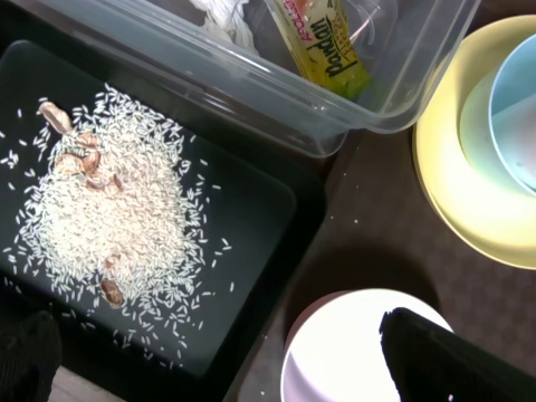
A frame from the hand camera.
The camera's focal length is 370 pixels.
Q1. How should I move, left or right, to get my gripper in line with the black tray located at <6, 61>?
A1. Measured against the claw, the black tray located at <6, 61> lies left.

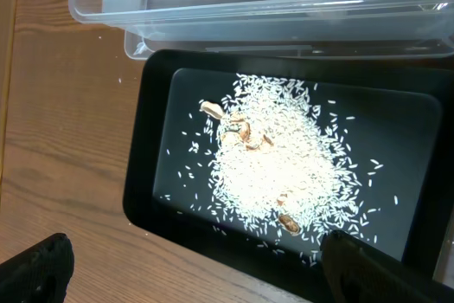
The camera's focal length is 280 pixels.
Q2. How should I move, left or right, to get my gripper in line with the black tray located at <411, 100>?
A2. Measured against the claw, the black tray located at <411, 100> lies right.

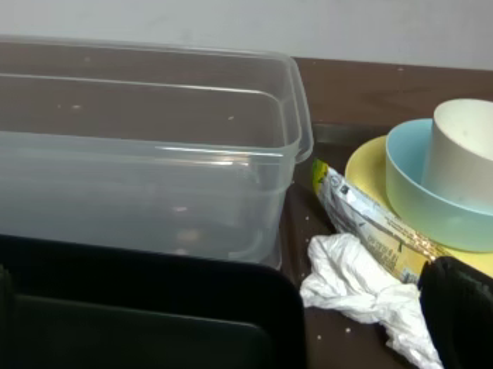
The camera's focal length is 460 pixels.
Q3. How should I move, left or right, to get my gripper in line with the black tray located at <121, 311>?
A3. Measured against the claw, the black tray located at <121, 311> lies left.

